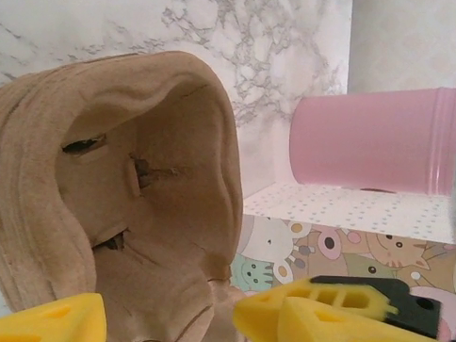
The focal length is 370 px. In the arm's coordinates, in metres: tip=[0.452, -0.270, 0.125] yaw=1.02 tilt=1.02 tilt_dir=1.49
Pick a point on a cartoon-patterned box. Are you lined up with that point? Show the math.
Cartoon-patterned box: at (333, 249)
Spot straight below the gripper: (91, 281)
Gap right in the image ≈ 0.190 m
Gap up in the image ≈ -0.025 m (measured in the arm's xy plane; from this camera angle, the point appears above the landing spot)
Image right, in the arm's axes = (cos(yaw), sin(yaw)) = (cos(1.02), sin(1.02)) = (0.523, 0.852)
Image up, in the arm's axes = (-sin(yaw), cos(yaw)) = (-0.852, 0.523)
Move = gap right * image right + gap up * image up = 0.190 * (0.523, 0.852) + (-0.025) * (-0.852, 0.523) = (0.121, 0.149) m
New position = tip + move = (0.452, -0.270) + (0.121, 0.149) = (0.573, -0.121) m
Length of the move = sqrt(0.121^2 + 0.149^2) = 0.192 m
Lined up (within 0.02 m)? 0.192 >= 0.02, so no
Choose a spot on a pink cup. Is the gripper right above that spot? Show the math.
Pink cup: at (375, 140)
Spot straight below the gripper: (91, 281)
Gap right in the image ≈ 0.334 m
Gap up in the image ≈ 0.055 m
Image right, in the arm's axes = (cos(yaw), sin(yaw)) = (cos(1.02), sin(1.02)) = (0.523, 0.852)
Image up, in the arm's axes = (-sin(yaw), cos(yaw)) = (-0.852, 0.523)
Move = gap right * image right + gap up * image up = 0.334 * (0.523, 0.852) + 0.055 * (-0.852, 0.523) = (0.128, 0.313) m
New position = tip + move = (0.452, -0.270) + (0.128, 0.313) = (0.580, 0.043) m
Length of the move = sqrt(0.128^2 + 0.313^2) = 0.338 m
Lined up (within 0.02 m)? 0.338 >= 0.02, so no
